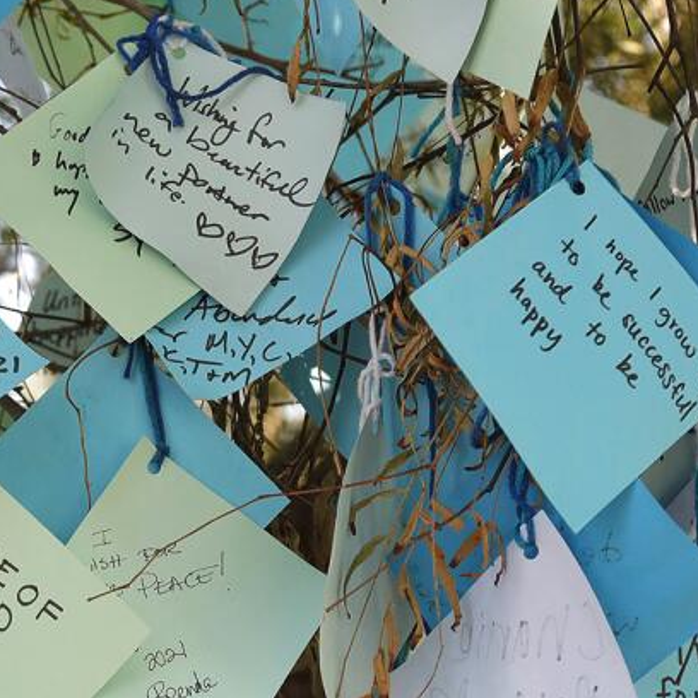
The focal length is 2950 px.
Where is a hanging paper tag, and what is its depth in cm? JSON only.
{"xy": [214, 168], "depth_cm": 105.9}
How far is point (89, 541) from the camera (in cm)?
107.6
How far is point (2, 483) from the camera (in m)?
1.098
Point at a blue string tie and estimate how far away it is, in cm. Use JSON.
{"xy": [165, 62], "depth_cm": 106.0}
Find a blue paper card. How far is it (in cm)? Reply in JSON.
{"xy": [585, 343], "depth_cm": 102.9}
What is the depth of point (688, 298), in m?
1.038
